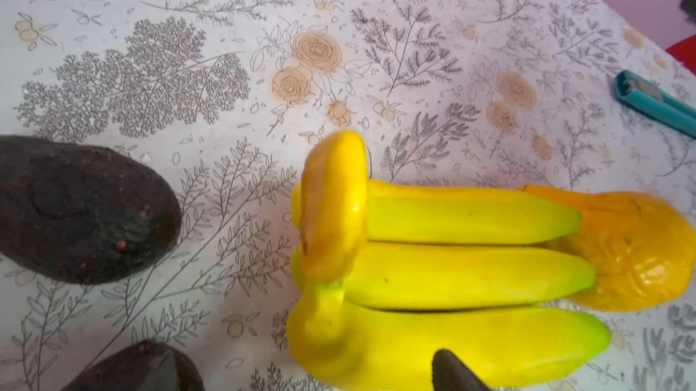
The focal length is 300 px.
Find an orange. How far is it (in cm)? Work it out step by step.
Location: (637, 240)
Edge pixels: (605, 310), (613, 192)
Apparent span = sqrt((613 - 605)^2 + (310 - 192)^2) = 118 px
True span ≈ 6.1 cm
Depth = focal length * true span / apparent span = 300 * 6.1 / 118 = 15.5 cm
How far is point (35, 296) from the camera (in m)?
0.138
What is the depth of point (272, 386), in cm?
14.3
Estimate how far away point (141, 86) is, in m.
0.190
